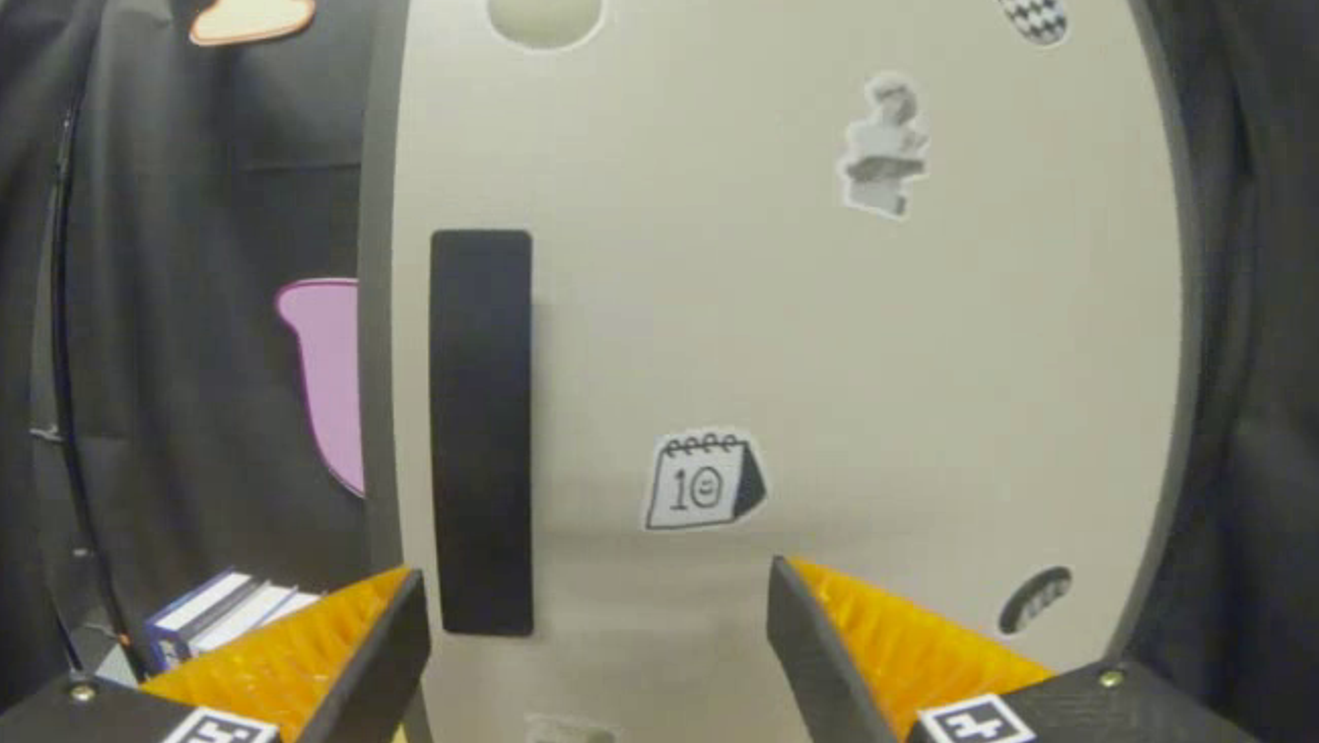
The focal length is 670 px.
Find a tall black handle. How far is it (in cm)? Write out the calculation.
Pixel: (481, 431)
Opposite edges: (431, 433), (532, 433)
Span in the image = 532 - 431 = 101 px
Real span: about 3.1 cm
Depth = focal length * real span / span in the image = 670 * 3.1 / 101 = 20.6 cm
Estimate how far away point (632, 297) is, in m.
0.200
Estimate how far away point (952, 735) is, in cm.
6.3
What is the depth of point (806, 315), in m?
0.202
